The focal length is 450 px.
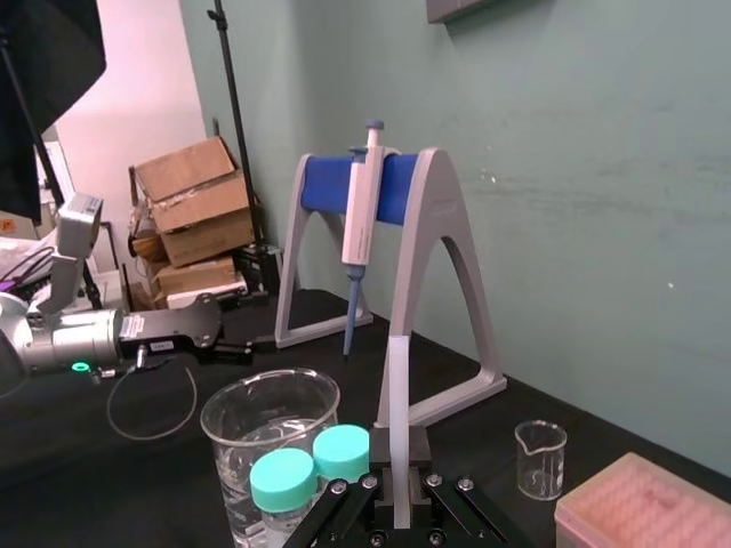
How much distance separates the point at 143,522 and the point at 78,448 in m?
0.17

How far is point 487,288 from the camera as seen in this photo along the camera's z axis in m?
0.91

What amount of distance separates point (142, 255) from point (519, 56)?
1919 mm

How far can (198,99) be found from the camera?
2464mm

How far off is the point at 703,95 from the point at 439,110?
18.61 inches

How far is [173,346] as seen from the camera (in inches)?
17.60

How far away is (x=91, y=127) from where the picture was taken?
2220 millimetres

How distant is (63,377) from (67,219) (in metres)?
0.41

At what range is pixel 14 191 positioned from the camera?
44.61 inches

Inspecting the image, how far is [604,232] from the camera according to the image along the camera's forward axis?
2.206 ft

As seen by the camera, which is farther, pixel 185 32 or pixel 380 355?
pixel 185 32

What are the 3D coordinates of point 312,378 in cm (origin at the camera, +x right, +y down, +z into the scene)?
(-4.4, 7.4, 34.4)

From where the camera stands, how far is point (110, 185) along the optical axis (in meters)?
2.32

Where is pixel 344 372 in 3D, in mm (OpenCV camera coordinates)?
(-34, 120, 589)

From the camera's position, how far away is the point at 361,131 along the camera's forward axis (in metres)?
1.16

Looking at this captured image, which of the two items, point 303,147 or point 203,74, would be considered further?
point 203,74

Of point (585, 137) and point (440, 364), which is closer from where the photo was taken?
point (440, 364)

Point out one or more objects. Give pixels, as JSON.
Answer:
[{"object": "rod", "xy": [399, 389]}]
